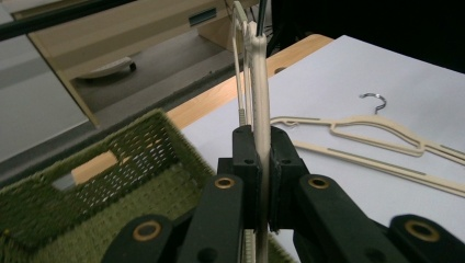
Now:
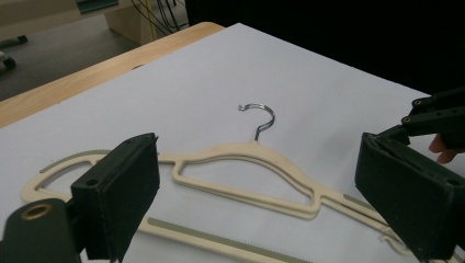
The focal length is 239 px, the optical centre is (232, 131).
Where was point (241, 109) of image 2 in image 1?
[361, 96]
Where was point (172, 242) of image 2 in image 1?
[340, 160]
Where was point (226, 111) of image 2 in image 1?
[351, 97]
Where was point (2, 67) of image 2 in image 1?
[128, 69]
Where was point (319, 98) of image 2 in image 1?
[417, 90]
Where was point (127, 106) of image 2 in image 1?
[288, 94]
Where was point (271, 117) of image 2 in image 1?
[383, 102]
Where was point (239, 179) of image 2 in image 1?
[370, 134]
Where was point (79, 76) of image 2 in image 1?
[243, 75]
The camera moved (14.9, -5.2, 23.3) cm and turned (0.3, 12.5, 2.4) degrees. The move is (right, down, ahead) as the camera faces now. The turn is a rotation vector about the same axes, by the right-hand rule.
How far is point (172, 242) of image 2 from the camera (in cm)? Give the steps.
Match in image 1: (340, 160)
Lens distortion: small
With the camera's turn undone = (340, 160) rotated by (-0.3, -12.5, -2.4) degrees = (283, 156)
Parallax in x = 283 − 172 = 111 px
Pixels from centre = 283 − 232 = 51 px
Depth = (focal length × move right − pixels from centre × move ahead) ÷ parallax = (239 × 14.9 − 51 × 23.3) ÷ 111 = (3561.1 − 1188.3) ÷ 111 = 2372.8 ÷ 111 = 21.4 cm
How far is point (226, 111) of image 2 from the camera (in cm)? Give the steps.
Match in image 1: (351, 97)
Lens distortion: small
With the camera's turn undone = (351, 97) rotated by (-0.3, -12.5, -2.4) degrees = (290, 97)
Parallax in x = 290 − 226 = 64 px
Pixels from centre = 290 − 232 = 58 px
Depth = (focal length × move right − pixels from centre × move ahead) ÷ parallax = (239 × 14.9 − 58 × 23.3) ÷ 64 = (3561.1 − 1351.4) ÷ 64 = 2209.7 ÷ 64 = 34.5 cm
